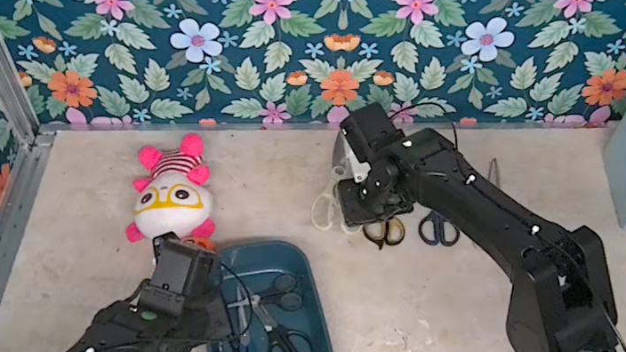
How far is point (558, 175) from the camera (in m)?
1.16
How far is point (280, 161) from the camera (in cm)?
118.1
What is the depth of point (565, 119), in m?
1.27
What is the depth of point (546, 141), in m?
1.24
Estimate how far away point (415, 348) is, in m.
0.95
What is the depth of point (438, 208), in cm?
73.4
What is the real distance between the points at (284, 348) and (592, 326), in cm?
44.1
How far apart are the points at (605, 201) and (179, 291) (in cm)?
78.9
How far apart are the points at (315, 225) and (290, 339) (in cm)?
17.3
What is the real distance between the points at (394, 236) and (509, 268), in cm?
43.4
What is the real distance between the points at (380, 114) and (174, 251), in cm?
31.8
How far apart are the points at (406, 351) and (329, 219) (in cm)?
22.7
